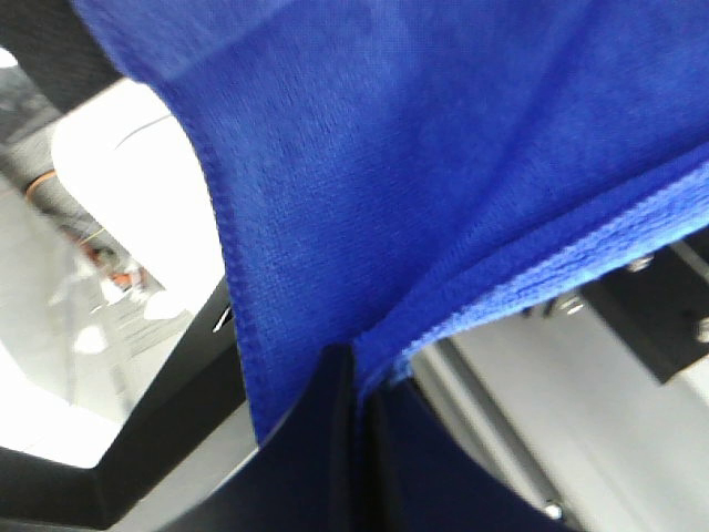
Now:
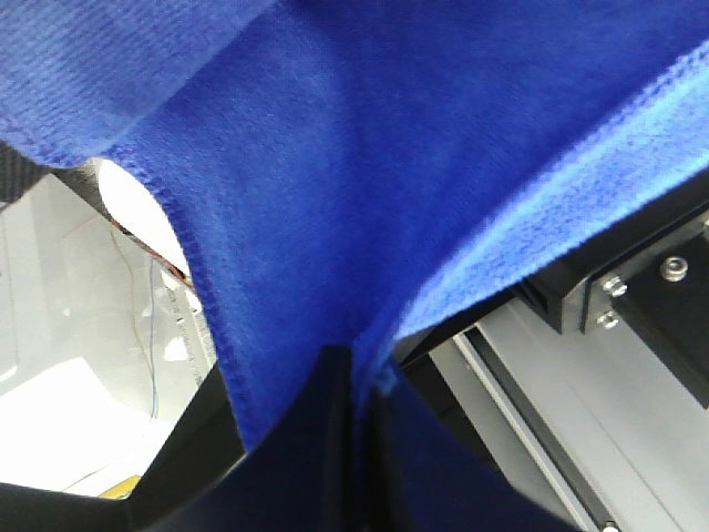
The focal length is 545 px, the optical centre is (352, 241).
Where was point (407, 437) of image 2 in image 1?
on the gripper
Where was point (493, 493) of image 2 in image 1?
on the gripper
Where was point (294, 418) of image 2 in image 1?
on the gripper
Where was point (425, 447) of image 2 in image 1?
on the gripper
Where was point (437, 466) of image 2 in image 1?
on the gripper
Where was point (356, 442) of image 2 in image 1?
on the gripper
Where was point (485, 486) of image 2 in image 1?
on the gripper
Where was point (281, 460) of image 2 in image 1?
on the gripper
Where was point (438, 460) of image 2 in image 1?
on the gripper
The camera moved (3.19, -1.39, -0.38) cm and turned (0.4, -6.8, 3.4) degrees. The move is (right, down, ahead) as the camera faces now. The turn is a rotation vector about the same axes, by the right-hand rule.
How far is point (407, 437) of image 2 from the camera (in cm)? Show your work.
In image 1: it moves with the camera, so can't triangulate
Depth ≈ 8.1 cm
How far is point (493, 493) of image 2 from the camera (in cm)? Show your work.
In image 1: it moves with the camera, so can't triangulate
Depth ≈ 6.7 cm
